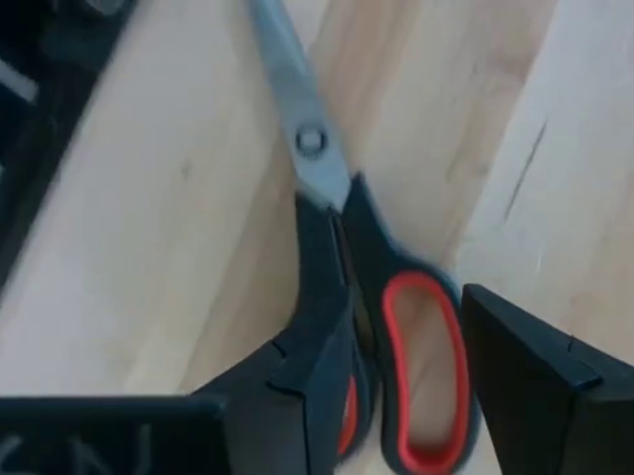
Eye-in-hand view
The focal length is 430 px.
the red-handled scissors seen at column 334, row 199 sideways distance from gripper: left 2.4cm
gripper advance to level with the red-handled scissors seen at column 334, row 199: 4.1cm
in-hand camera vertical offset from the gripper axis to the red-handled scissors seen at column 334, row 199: up 1.7cm
